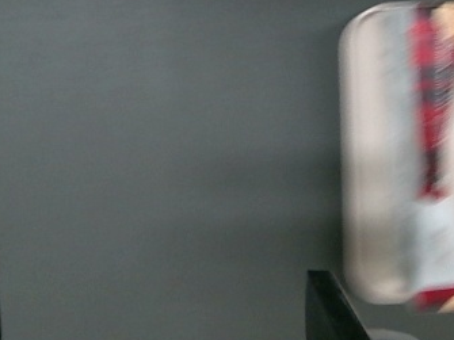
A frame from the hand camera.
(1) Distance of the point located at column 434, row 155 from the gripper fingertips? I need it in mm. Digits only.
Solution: 369
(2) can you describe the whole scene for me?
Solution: most of the view is an empty dark grey surface. on the right, partly cut off, there's a pale rounded-corner item with red, black and white areas on it. a dark piece that looks like part of the gripper pokes in from the bottom edge.
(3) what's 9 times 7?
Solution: it's 63
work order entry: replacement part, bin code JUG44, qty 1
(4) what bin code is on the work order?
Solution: the bin code is JUG44.
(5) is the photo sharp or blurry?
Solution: it's quite blurry.
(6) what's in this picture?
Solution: a plain dark grey surface with a blurry pale, rounded-corner item with red and black markings at the right edge, plus a dark gripper part at the bottom.
